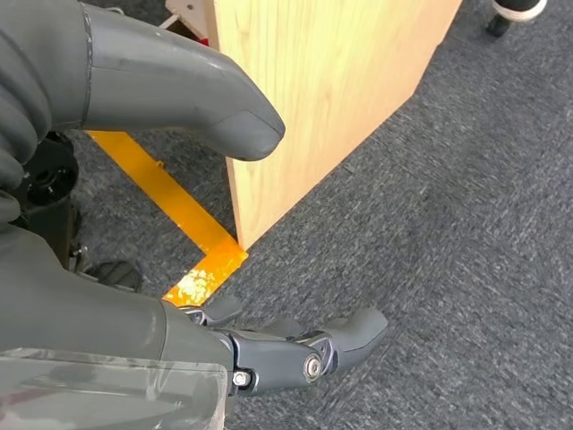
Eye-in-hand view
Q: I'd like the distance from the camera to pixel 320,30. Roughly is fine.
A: 43 cm.
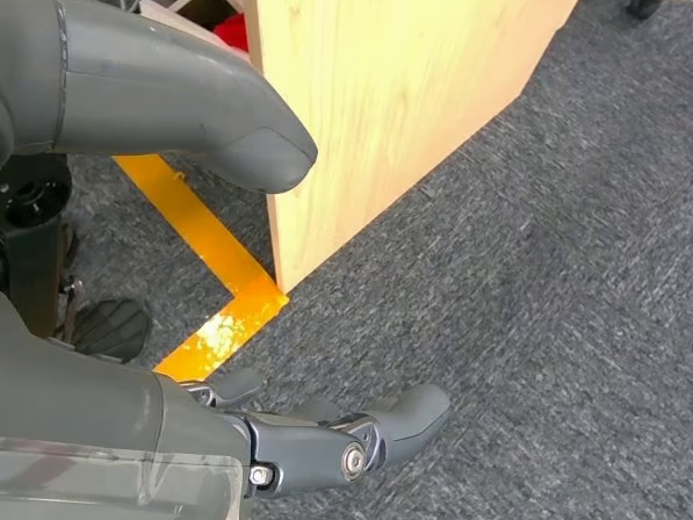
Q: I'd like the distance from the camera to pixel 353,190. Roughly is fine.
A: 66 cm.
